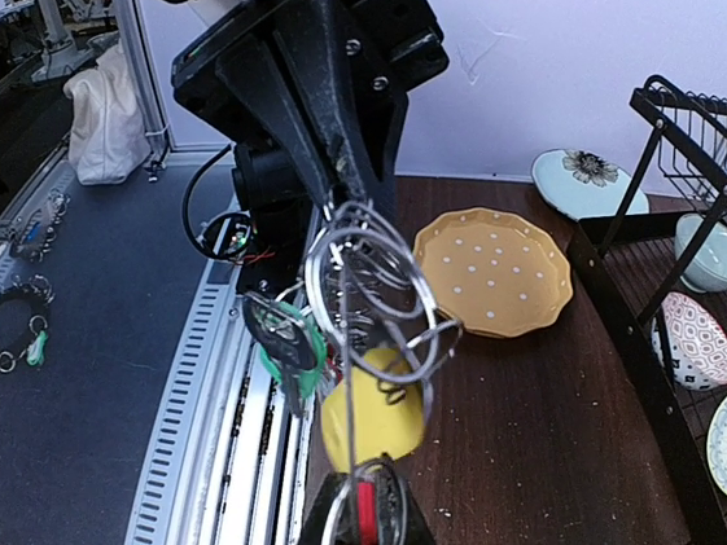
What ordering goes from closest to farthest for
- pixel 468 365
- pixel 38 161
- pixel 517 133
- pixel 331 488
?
pixel 331 488 < pixel 468 365 < pixel 517 133 < pixel 38 161

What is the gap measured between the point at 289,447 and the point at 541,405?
0.808ft

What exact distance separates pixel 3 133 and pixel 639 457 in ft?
11.794

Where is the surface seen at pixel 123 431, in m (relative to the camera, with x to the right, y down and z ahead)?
(-0.237, 0.160, 0.374)

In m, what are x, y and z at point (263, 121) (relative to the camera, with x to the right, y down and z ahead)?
(-0.030, -0.046, 0.126)

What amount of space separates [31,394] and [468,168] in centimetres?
71.2

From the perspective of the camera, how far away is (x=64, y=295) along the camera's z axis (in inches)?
18.92

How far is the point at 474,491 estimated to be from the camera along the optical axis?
1.146ft

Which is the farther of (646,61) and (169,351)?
(646,61)

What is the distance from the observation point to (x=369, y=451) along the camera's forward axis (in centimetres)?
9.3

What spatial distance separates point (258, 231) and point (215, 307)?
10.5cm

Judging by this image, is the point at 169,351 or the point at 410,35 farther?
the point at 169,351

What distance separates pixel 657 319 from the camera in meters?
0.354

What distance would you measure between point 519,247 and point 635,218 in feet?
0.548

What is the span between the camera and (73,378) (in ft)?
1.336

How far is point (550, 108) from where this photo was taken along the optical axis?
0.616 meters

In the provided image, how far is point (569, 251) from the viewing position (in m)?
0.503

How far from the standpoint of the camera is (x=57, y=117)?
2.370 metres

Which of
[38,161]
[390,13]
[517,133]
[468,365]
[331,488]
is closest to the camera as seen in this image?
[331,488]

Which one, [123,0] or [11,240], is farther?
[11,240]

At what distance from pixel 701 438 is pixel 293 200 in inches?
20.52

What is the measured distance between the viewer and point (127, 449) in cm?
36.2

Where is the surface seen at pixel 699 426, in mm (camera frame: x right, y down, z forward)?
(353, 166, 352)
